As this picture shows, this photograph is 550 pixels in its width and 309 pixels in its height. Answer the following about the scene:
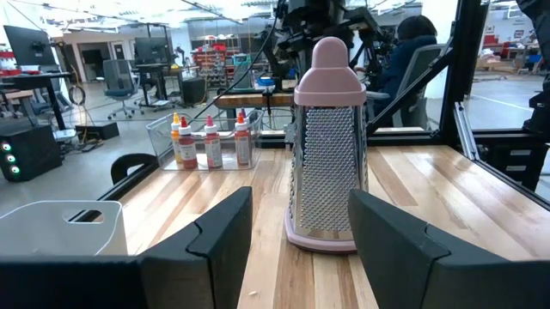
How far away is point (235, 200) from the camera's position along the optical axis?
3.64 inches

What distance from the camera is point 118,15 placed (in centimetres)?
460.1

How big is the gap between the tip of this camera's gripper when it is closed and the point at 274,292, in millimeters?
264

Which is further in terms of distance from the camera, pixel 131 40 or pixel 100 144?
pixel 131 40

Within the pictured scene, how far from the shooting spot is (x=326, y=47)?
324 mm

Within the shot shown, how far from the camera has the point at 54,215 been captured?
38.5 centimetres

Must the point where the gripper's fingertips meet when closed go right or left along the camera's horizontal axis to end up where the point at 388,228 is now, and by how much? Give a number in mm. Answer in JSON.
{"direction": "right", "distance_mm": 20}

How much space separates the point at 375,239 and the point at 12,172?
3.95 metres

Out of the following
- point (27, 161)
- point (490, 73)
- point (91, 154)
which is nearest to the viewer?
point (27, 161)

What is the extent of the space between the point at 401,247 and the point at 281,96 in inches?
82.46

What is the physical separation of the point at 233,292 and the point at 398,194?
21.77 inches

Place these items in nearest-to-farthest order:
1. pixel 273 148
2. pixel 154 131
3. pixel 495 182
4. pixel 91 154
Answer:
pixel 495 182 → pixel 154 131 → pixel 273 148 → pixel 91 154

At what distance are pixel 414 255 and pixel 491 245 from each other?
0.45 m

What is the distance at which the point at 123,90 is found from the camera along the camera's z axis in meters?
4.72

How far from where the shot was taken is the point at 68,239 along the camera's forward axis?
1.325 feet

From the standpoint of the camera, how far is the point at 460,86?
802 millimetres

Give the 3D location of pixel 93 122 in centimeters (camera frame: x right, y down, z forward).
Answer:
(-284.1, -54.2, 425.6)

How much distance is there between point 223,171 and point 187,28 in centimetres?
476.6

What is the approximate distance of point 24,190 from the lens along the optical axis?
8.806ft

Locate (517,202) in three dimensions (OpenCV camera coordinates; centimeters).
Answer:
(44.5, 8.5, 51.0)

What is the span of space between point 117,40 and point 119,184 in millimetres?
5267

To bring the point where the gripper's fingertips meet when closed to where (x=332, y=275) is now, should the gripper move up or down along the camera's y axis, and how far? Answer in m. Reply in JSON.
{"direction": "down", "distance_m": 0.134}

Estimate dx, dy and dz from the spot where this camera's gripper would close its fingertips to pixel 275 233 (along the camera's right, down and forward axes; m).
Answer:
(-0.013, 0.103, 0.338)

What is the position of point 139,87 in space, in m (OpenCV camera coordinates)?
(-2.511, -1.283, 5.046)

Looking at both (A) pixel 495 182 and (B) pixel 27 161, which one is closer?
(A) pixel 495 182

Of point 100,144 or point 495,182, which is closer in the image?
point 495,182

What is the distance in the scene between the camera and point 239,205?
0.287ft
